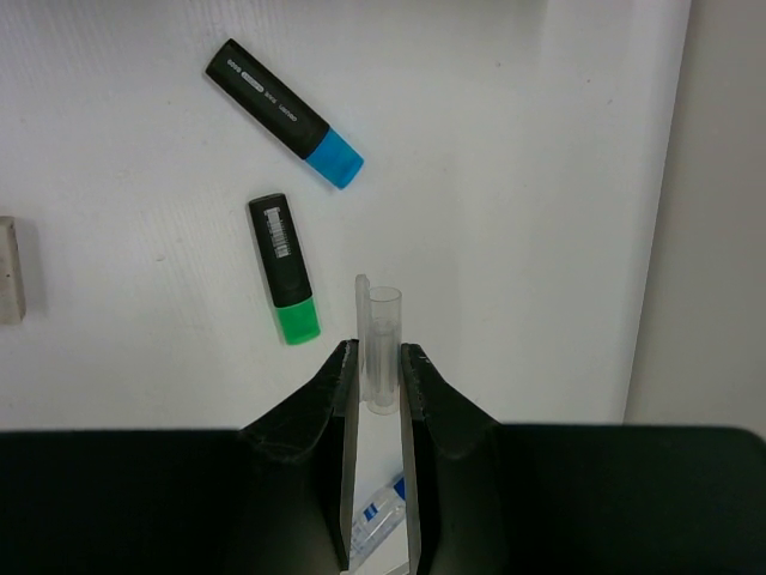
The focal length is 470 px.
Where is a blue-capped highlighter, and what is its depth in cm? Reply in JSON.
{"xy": [235, 71], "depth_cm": 25.5}
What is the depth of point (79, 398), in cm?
29.0
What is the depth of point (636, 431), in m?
0.034
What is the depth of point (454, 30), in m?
0.317
